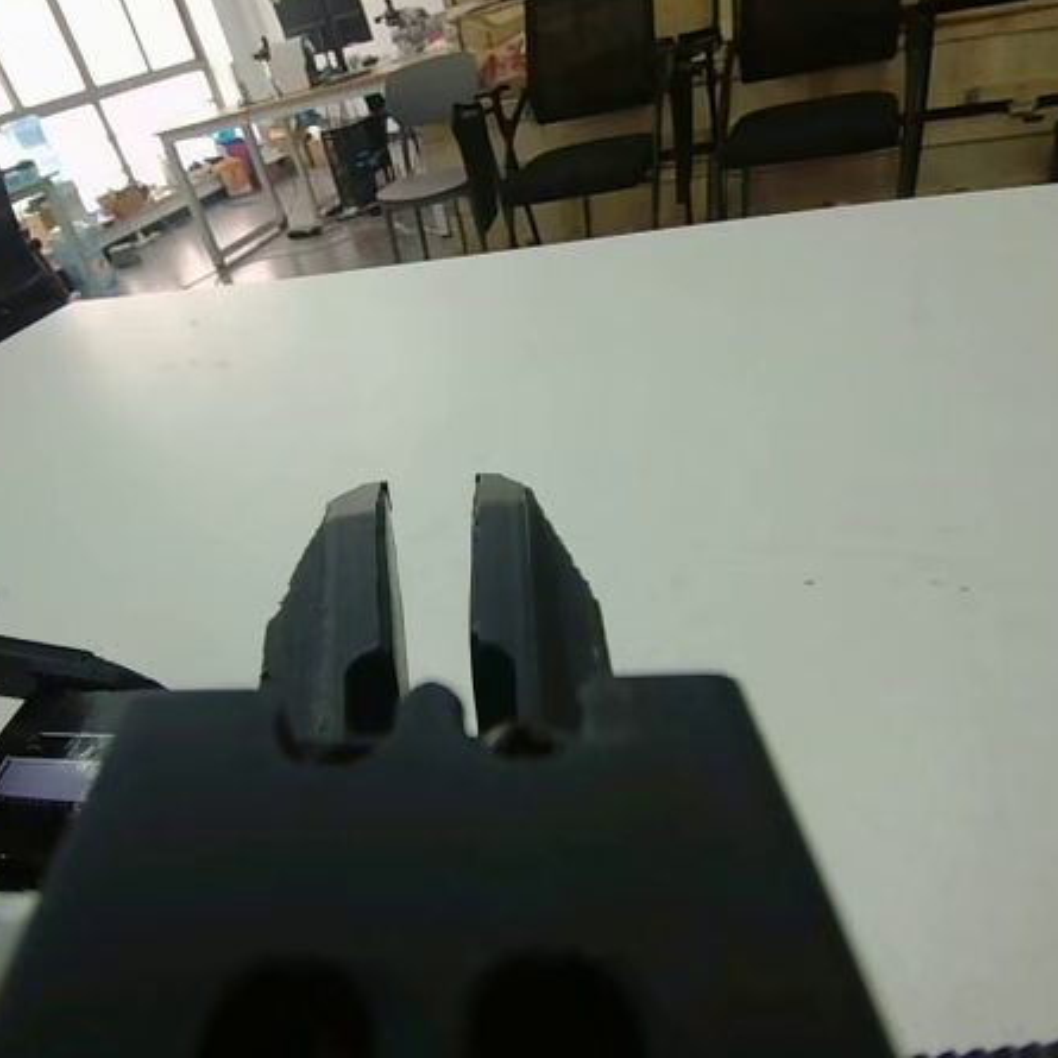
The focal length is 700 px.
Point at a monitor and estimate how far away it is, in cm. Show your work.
Position in the image: (298, 5)
Opposite edges: (283, 30), (360, 4)
Apparent span = sqrt((360 - 283)^2 + (30 - 4)^2) = 81 px
Actual span ≈ 40.4 cm
Depth = focal length * actual span / apparent span = 700 * 40.4 / 81 = 349.1 cm
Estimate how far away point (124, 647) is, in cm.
32.6
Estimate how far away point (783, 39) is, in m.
2.155
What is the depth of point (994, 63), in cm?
207.6
